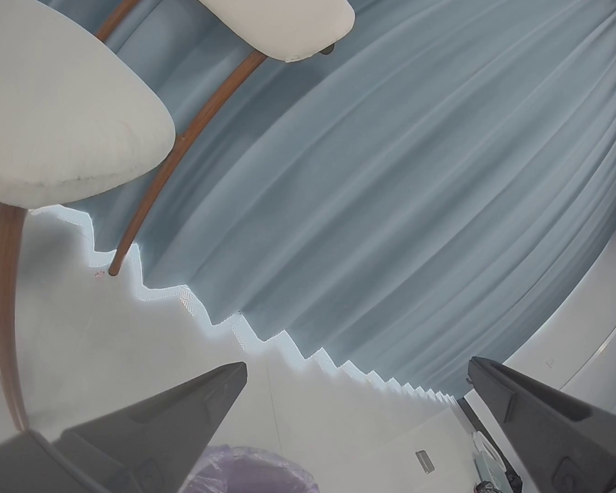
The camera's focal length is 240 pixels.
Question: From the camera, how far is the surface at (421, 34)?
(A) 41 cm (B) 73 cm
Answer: A

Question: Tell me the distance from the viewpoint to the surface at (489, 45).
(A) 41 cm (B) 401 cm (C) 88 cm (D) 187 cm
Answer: A

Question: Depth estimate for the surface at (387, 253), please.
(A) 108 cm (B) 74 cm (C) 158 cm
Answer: B

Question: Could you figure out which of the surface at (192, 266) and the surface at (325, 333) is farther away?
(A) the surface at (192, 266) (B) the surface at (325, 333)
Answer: B

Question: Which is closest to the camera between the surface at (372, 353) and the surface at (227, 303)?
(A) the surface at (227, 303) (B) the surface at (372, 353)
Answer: A

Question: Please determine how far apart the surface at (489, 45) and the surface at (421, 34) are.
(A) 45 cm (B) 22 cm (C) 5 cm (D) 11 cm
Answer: B

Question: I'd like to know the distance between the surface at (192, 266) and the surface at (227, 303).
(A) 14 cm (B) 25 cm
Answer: A

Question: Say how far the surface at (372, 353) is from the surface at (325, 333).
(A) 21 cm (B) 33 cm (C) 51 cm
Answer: B

